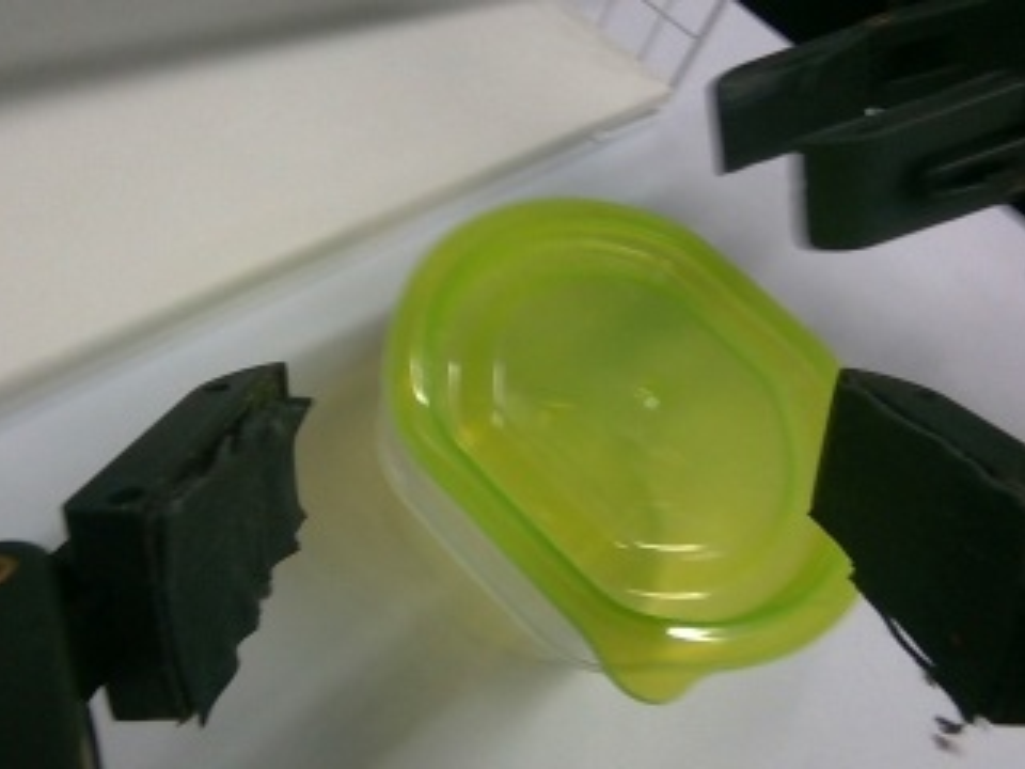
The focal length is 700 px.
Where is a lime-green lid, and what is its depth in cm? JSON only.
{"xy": [610, 382], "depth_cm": 14.6}
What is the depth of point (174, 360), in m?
0.173
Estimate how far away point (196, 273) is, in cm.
17.3
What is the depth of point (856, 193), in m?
0.134
